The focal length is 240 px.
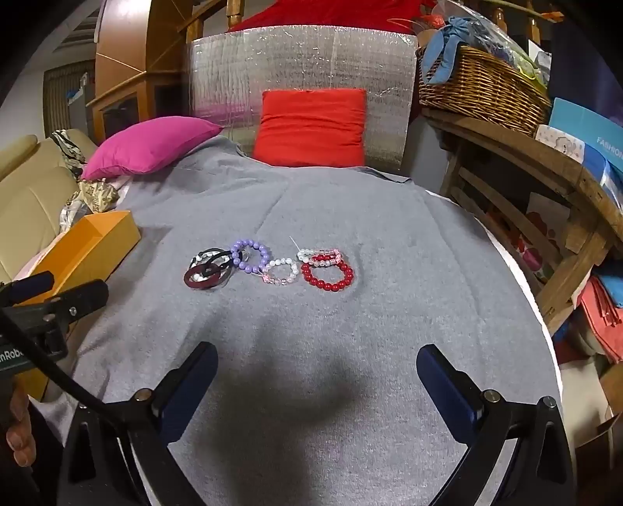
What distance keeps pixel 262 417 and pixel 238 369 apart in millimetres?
53

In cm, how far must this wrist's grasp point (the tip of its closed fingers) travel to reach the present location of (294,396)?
9.7

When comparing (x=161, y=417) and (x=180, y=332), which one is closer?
(x=161, y=417)

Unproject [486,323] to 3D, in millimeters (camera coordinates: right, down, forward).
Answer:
(229, 66, 256)

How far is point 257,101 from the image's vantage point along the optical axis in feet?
2.620

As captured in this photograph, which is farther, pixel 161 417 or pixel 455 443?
pixel 455 443

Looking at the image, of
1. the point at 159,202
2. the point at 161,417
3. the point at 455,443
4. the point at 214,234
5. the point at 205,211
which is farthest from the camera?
the point at 159,202

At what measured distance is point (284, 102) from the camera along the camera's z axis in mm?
745

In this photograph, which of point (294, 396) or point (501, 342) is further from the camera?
point (501, 342)

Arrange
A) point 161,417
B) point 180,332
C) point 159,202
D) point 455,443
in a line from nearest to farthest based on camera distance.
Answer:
point 161,417 < point 455,443 < point 180,332 < point 159,202

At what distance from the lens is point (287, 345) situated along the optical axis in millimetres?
231

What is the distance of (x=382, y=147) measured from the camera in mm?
879

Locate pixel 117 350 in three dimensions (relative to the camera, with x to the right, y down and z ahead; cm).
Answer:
(-23.4, 9.1, 20.2)

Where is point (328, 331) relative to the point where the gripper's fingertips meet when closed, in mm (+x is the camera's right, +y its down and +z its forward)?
(14, 23, 117)

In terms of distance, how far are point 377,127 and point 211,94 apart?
738mm

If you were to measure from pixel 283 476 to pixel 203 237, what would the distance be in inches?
14.07

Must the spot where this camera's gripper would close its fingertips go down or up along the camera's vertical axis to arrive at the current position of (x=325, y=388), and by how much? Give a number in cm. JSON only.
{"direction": "down", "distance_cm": 6.6}

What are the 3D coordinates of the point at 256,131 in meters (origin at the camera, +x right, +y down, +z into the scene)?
(-0.259, -0.630, 0.896)

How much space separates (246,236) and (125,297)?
216 millimetres

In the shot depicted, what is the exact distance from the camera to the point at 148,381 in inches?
7.27

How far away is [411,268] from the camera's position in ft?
1.080

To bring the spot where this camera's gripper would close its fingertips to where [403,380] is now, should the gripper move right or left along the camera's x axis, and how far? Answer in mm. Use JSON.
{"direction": "right", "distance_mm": 84}

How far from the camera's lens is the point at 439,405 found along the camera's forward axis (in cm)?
7.9

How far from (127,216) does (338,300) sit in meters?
0.385

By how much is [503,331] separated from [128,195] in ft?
3.017

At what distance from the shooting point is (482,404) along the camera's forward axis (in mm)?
58

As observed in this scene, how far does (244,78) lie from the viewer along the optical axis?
723 mm
